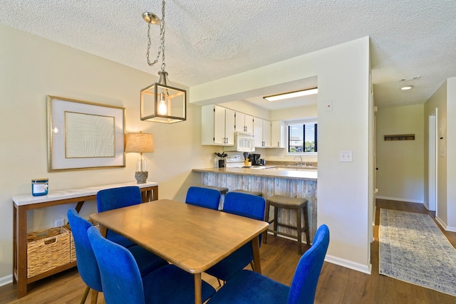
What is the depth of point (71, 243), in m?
2.145
